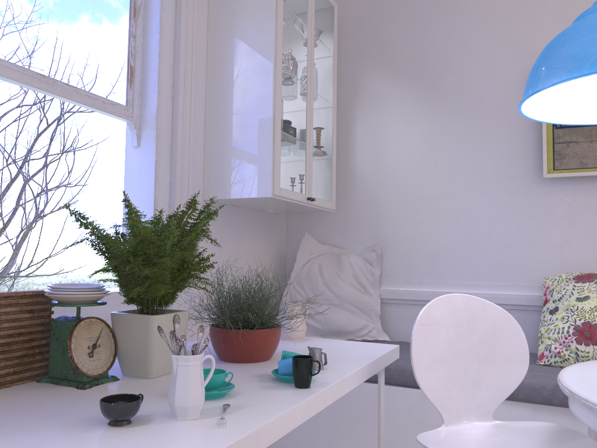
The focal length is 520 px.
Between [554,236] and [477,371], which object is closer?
[477,371]

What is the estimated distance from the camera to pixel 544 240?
2.77m

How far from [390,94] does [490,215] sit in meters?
0.95

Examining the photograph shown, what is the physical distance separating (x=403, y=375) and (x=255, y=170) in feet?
3.80

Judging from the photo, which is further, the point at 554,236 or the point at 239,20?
the point at 554,236

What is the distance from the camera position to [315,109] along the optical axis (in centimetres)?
288

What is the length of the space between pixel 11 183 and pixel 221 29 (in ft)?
5.97

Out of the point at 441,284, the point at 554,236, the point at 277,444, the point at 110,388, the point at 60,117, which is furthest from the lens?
the point at 60,117

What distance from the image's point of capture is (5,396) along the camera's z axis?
1.21 m

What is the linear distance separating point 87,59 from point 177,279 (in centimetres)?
118

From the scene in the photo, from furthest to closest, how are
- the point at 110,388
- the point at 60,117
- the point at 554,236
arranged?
the point at 60,117
the point at 554,236
the point at 110,388

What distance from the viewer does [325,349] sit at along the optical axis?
189 cm

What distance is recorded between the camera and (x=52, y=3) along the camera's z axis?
1964 millimetres

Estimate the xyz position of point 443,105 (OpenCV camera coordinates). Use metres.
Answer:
(0.85, -0.69, 3.04)

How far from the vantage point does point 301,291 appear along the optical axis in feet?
10.1

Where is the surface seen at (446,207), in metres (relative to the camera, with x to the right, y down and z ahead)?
(0.86, -0.10, 3.00)

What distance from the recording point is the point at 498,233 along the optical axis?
2.87 m

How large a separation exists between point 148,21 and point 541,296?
2401 mm

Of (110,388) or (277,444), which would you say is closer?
(110,388)

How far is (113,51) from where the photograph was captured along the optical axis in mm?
2248

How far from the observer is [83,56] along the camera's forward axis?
2.10 metres

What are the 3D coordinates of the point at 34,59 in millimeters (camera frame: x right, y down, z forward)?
(-966, -601, 1893)

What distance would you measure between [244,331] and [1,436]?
0.76m
